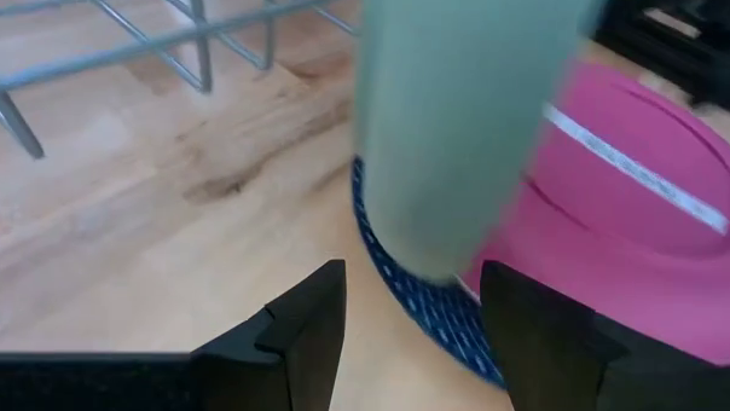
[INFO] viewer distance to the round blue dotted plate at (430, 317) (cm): 16.0
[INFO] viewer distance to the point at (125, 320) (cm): 15.5
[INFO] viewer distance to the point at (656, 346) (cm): 6.1
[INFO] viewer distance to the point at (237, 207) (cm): 19.9
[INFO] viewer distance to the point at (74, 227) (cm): 17.6
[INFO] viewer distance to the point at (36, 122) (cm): 20.7
